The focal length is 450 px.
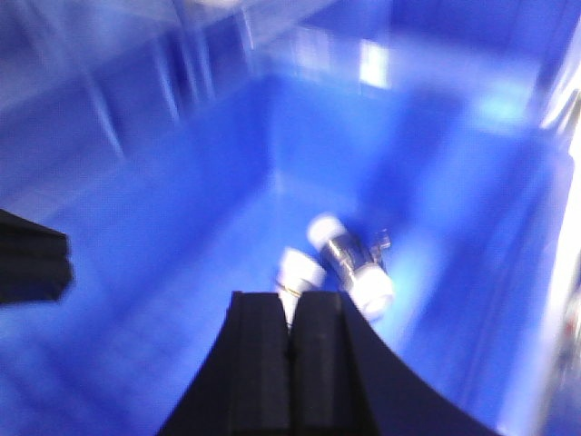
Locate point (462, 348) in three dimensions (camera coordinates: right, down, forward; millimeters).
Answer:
(147, 123, 382)

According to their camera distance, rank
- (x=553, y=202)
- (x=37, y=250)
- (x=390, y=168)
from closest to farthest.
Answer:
(x=37, y=250)
(x=553, y=202)
(x=390, y=168)

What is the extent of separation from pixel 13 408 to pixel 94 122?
0.24 meters

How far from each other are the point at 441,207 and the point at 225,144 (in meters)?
0.24

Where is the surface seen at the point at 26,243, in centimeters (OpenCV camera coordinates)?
(-8.1, 1.2, 13.9)

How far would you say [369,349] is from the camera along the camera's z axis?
3.49 inches

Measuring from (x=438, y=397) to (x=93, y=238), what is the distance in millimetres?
339

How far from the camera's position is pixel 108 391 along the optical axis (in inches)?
14.52

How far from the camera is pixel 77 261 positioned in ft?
1.15

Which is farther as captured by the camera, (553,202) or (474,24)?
(474,24)

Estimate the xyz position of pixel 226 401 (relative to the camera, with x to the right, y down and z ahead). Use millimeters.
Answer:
(-10, 33, 75)

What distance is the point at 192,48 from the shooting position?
47.5cm

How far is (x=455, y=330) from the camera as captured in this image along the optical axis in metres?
0.40

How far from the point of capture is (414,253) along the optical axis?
471mm

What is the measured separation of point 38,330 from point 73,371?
5.9 centimetres

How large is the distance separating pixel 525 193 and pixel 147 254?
338 mm

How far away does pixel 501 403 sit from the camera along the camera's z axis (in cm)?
20.5

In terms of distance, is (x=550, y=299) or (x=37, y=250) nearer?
(x=37, y=250)

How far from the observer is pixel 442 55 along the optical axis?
2.473 feet

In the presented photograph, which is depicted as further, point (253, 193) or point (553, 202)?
point (253, 193)

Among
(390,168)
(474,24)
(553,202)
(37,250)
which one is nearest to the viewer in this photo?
(37,250)

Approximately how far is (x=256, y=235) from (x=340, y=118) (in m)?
0.16

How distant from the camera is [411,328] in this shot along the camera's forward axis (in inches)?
15.80
